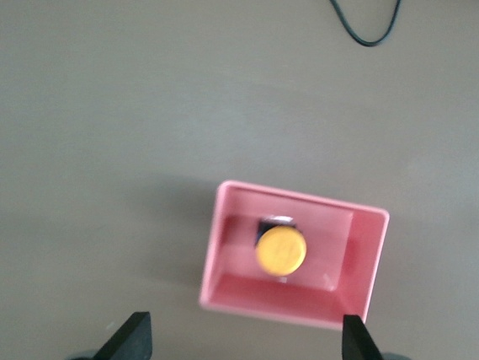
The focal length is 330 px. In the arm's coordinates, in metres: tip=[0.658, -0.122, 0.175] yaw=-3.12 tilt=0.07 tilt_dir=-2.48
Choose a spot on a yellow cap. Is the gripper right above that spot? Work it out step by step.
Yellow cap: pixel (280, 250)
Where the gripper would land: (250, 248)
Gap right in the image ≈ 0.024 m
Gap up in the image ≈ 0.014 m
Image right, in the arm's axes = (cos(yaw), sin(yaw)) = (cos(-3.12), sin(-3.12)) = (-1.000, -0.022)
Image up, in the arm's axes = (-sin(yaw), cos(yaw)) = (0.022, -1.000)
Move = gap right × image right + gap up × image up = 0.024 × (-1.000, -0.022) + 0.014 × (0.022, -1.000) = (-0.024, -0.015) m
Target = tip + move = (0.658, -0.122) + (-0.024, -0.015) = (0.634, -0.137) m
Length of the move = √((-0.024)² + (-0.015)²) = 0.028 m
Lined up (within 0.02 m)? 0.028 ≥ 0.02, so no
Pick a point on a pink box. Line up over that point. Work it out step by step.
Pink box: pixel (369, 253)
Where the gripper would land: (250, 248)
Gap right in the image ≈ 0.108 m
Gap up in the image ≈ 0.004 m
Image right, in the arm's axes = (cos(yaw), sin(yaw)) = (cos(-3.12), sin(-3.12)) = (-1.000, -0.022)
Image up, in the arm's axes = (-sin(yaw), cos(yaw)) = (0.022, -1.000)
Move = gap right × image right + gap up × image up = 0.108 × (-1.000, -0.022) + 0.004 × (0.022, -1.000) = (-0.108, -0.006) m
Target = tip + move = (0.658, -0.122) + (-0.108, -0.006) = (0.550, -0.128) m
Length of the move = √((-0.108)² + (-0.006)²) = 0.108 m
Lined up already (within 0.02 m)? 0.108 ≥ 0.02, so no
